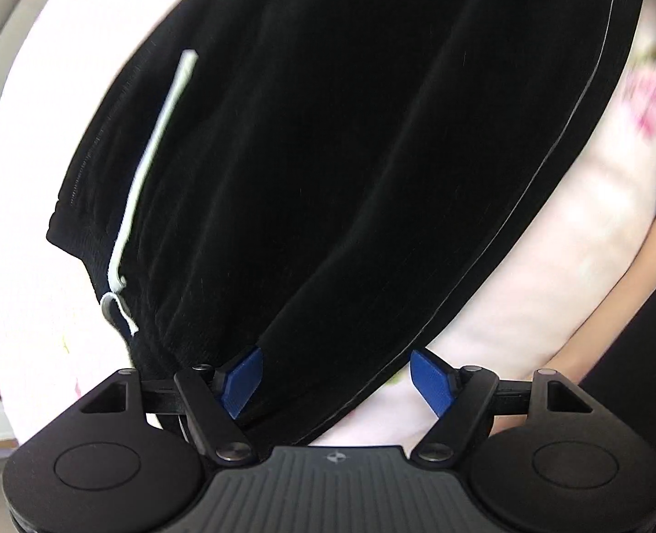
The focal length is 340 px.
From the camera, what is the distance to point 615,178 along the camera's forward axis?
118mm

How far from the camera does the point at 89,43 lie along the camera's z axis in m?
0.372

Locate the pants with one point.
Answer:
(334, 148)

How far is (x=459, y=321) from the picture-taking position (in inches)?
6.40

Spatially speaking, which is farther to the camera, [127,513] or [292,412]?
[292,412]

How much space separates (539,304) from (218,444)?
0.153 metres

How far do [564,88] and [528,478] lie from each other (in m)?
0.167

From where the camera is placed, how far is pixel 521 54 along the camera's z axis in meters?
0.130

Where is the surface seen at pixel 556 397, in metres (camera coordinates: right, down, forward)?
(0.066, 0.038, 0.077)

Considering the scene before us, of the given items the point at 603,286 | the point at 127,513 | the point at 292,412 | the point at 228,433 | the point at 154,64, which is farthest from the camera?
the point at 154,64

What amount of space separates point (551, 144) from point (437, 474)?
15.2 cm

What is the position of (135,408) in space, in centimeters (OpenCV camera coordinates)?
(-4.8, 3.5, 6.9)

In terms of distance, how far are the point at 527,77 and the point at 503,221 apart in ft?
0.258

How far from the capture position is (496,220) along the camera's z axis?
14.8cm

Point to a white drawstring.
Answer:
(150, 148)

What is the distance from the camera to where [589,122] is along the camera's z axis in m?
0.116

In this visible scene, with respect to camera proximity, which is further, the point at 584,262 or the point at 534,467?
the point at 584,262

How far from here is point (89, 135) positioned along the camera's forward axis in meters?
0.288

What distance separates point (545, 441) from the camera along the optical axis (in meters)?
0.054
